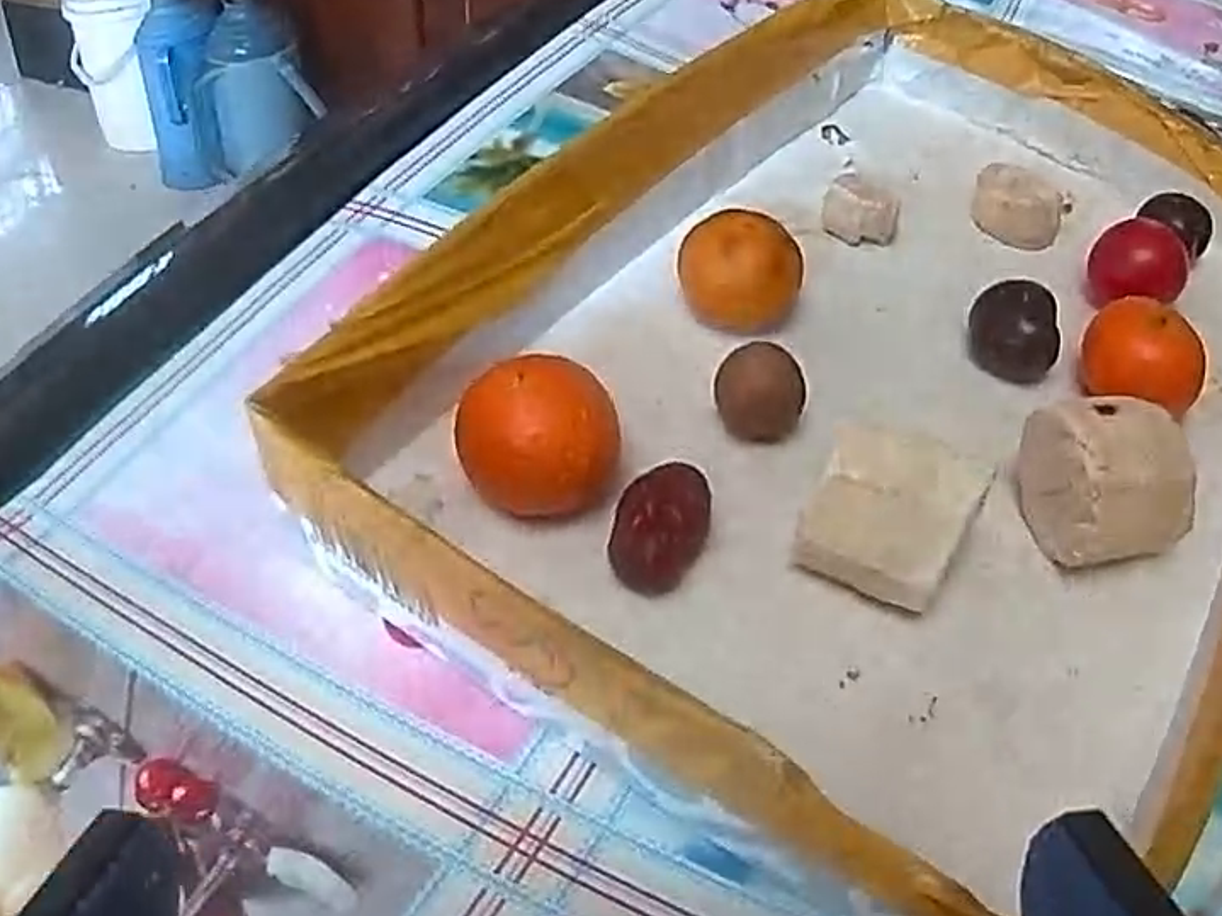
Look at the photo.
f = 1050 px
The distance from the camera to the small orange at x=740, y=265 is ten inches.
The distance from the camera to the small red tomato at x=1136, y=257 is eleven inches.
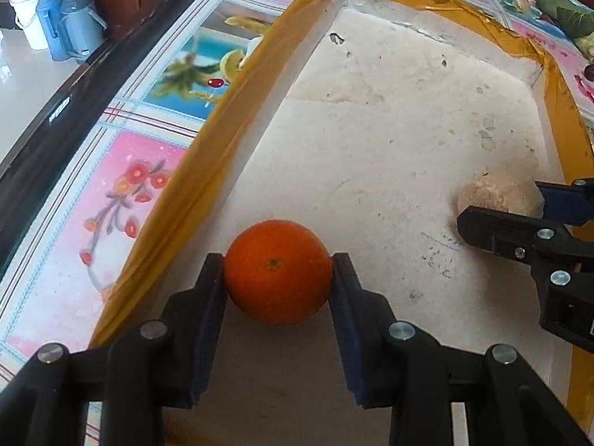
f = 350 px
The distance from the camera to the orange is four inches.
